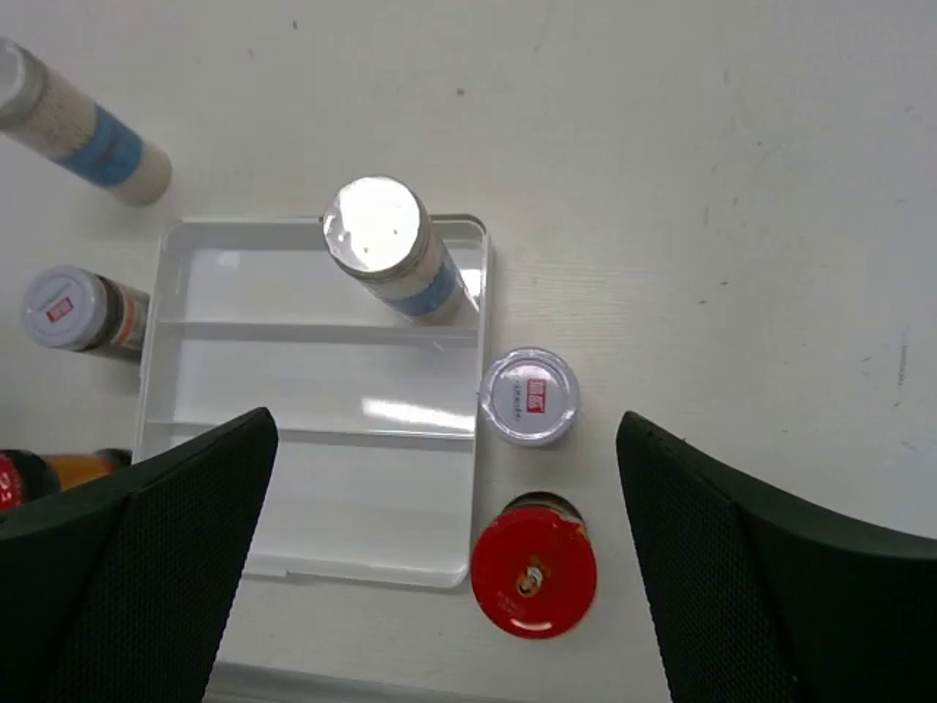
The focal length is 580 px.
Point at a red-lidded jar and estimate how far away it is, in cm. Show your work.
Position in the image: (535, 574)
Edge pixels: (473, 586), (590, 549)
Size in pixels = √((590 − 473)² + (586 − 549)²) = 123 px
True size ≈ 6.3 cm
Depth = focal length × true size / size in pixels = 580 × 6.3 / 123 = 29.7 cm
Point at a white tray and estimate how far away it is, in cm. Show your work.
Position in the image: (258, 322)
Edge pixels: (296, 573), (322, 240)
Size in pixels = √((322 − 296)² + (573 − 240)²) = 334 px
True size ≈ 26.7 cm
Depth = focal length × true size / size in pixels = 580 × 26.7 / 334 = 46.4 cm
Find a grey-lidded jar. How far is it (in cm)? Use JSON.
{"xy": [382, 240], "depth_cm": 30.9}
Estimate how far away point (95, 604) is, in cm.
8.1
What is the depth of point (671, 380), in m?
0.42
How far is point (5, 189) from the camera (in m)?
0.54
